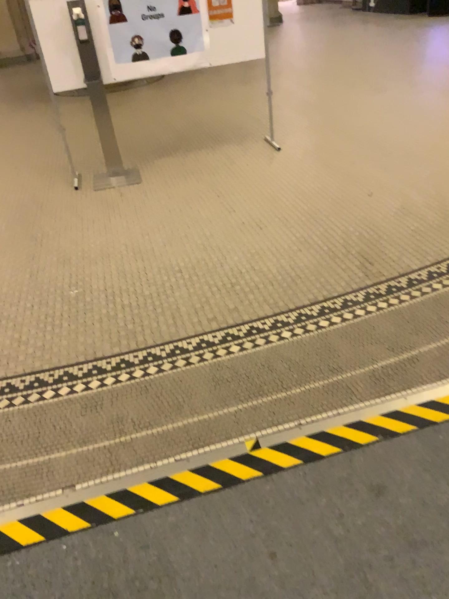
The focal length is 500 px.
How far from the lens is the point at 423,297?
240 cm

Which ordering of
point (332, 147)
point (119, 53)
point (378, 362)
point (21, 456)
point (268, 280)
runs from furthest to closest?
point (332, 147) > point (119, 53) > point (268, 280) > point (378, 362) > point (21, 456)

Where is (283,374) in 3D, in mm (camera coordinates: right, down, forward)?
(246, 337, 2051)

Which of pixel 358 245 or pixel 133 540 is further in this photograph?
pixel 358 245

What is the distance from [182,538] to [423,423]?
91 centimetres

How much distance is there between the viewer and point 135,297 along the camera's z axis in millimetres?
2680

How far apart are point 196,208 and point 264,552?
263 centimetres

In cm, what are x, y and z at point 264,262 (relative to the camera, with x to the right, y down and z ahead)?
(23, -18, 285)

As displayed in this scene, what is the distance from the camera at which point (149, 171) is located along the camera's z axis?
4.55 metres

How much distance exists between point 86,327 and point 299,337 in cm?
106

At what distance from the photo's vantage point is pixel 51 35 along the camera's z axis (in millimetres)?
3744

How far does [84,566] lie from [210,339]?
1.09 meters

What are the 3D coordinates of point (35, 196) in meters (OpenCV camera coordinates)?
(-1.63, -0.83, 4.27)

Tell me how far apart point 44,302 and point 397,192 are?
2.45 metres

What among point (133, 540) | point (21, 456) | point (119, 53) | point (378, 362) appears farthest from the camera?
point (119, 53)

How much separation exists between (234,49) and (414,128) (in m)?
1.86

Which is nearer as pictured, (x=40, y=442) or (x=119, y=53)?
(x=40, y=442)

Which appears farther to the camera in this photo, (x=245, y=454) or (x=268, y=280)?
(x=268, y=280)

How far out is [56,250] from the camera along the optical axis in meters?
3.30

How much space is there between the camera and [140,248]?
3.19 metres

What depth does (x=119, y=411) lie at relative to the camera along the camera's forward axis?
1966mm

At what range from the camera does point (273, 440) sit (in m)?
1.76

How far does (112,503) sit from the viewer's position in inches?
63.3
